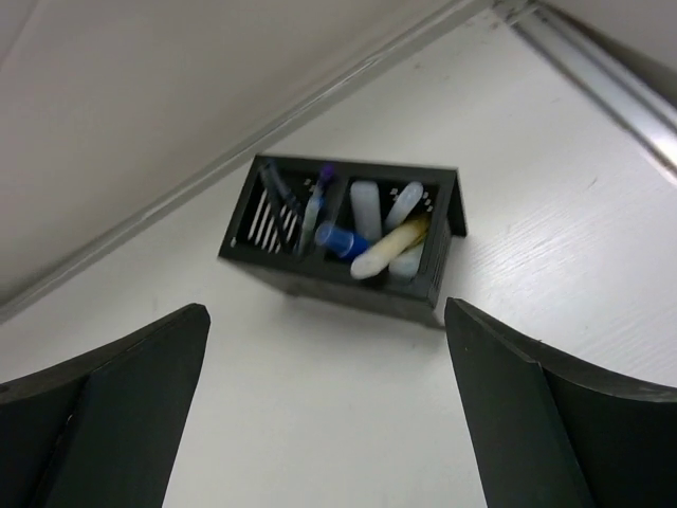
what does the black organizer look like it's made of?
it looks like it's made of black plastic or painted metal.
Range to the spot at [387, 248]? (Unit: millimeters) A rough figure will do. Digits only.
311
What's the approach distance from the fingertips to the container at [343, 276]? (Unit: millimeters) A rough figure will do. Digits only.
113
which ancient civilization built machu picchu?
machu picchu was built by the inca in the 15th century.
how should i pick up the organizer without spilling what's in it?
grip it firmly by its sides and keep it level as you lift.
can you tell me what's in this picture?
a black organizer holding pens and other stick-like items sits on a white surface, with two dark gripper fingers at the bottom edge of the view.
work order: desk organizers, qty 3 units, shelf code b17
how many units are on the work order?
3 units
